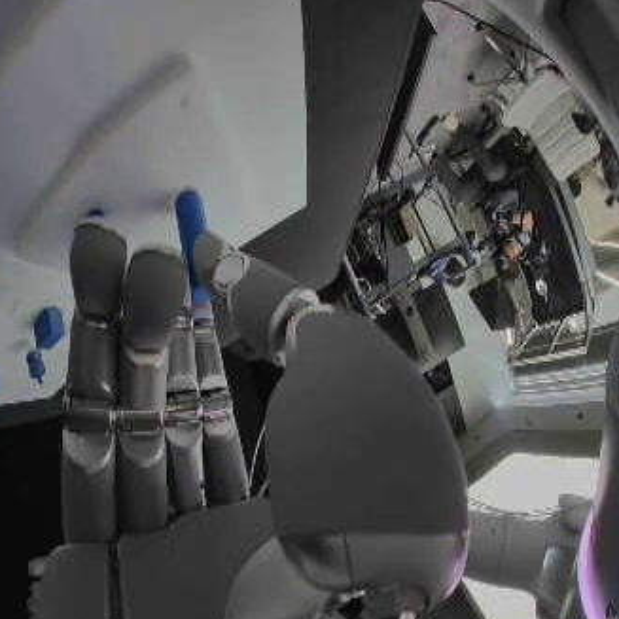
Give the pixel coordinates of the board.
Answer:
(123,33)

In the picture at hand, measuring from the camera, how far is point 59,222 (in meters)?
0.08

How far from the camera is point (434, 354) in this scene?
119.0 centimetres

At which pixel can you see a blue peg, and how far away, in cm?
(190,218), 12.3 cm

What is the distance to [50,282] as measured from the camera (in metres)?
0.10

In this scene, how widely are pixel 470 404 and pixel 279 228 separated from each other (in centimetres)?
387.2

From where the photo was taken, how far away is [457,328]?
46.50 inches

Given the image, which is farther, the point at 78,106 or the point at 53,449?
the point at 53,449

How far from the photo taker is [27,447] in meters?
0.38

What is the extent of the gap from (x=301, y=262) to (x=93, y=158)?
32.8cm

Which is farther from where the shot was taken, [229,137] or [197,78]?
[229,137]

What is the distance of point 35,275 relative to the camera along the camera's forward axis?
9.1 cm

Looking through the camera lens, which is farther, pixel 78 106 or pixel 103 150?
pixel 103 150

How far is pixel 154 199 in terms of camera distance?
12.3 cm

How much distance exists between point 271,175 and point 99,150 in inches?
4.65

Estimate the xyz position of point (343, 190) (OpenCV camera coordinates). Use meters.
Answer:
(0.038, -0.100, 0.264)

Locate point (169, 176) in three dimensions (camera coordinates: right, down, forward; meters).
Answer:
(-0.072, -0.061, 0.119)

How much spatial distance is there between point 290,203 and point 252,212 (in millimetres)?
41

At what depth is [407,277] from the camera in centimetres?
119.1
